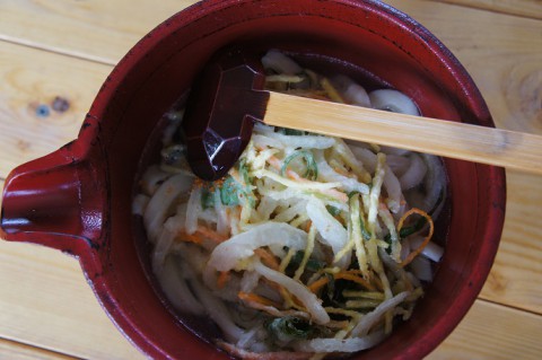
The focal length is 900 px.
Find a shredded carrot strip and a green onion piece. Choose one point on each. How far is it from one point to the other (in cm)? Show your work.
Shredded carrot strip: pixel (425, 239), depth ≈ 45.1 cm
Green onion piece: pixel (289, 328), depth ≈ 43.4 cm
Gap in the image plane ≈ 8.0 cm
Depth gap = 45.1 - 43.4 = 1.7 cm
Straight-line distance = √(gap in the image plane² + depth gap²) = √(8.0² + 1.7²) = 8.2 cm
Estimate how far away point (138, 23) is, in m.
0.529
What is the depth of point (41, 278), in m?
0.504
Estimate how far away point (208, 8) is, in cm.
42.6
